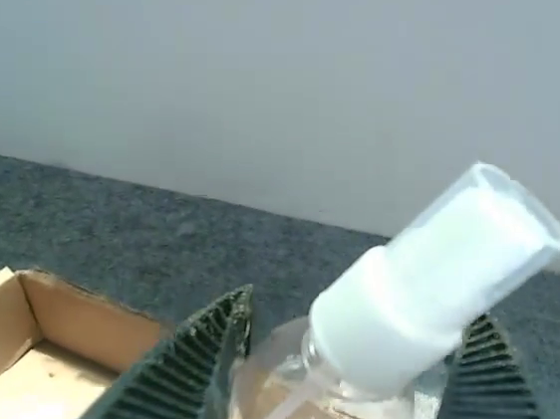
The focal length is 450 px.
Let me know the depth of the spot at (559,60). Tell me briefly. Somewhere near 7.9in.
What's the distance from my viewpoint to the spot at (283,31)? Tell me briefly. Depth: 8.6in.
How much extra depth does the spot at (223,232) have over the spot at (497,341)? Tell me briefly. Close to 6.7in.
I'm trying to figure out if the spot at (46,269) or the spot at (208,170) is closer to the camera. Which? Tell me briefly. That would be the spot at (46,269).
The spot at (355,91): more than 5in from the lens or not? Yes
